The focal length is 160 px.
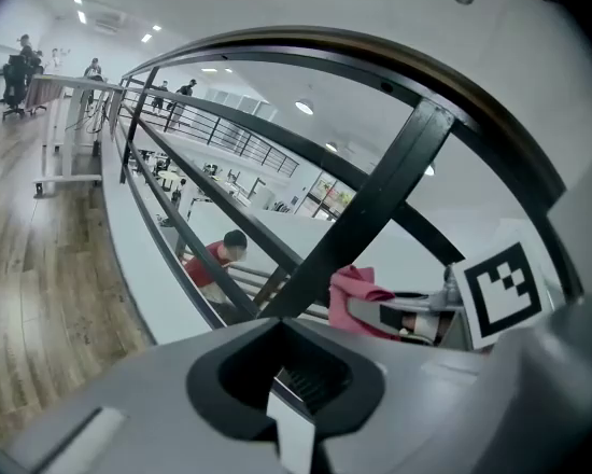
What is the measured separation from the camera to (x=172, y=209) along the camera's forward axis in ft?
1.399

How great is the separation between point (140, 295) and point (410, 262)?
1.764m

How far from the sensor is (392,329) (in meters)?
0.128

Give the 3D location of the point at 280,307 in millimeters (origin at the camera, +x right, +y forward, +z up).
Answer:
(-27, 279, -129)

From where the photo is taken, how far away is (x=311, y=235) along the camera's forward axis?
1.589 m

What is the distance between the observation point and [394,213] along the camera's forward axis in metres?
0.200

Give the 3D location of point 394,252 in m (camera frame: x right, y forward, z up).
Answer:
(0.862, 1.315, -0.131)

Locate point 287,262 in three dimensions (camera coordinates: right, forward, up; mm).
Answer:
(-14, 277, -44)

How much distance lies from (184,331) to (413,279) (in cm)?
164.8

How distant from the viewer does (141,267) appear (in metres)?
0.464

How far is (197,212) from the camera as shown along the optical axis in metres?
2.230

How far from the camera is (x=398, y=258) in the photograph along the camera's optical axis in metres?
1.305

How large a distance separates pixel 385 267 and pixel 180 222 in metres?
1.518

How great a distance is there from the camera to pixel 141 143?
1838mm

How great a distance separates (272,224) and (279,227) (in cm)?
8.7

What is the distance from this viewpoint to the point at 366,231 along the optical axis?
21.1cm
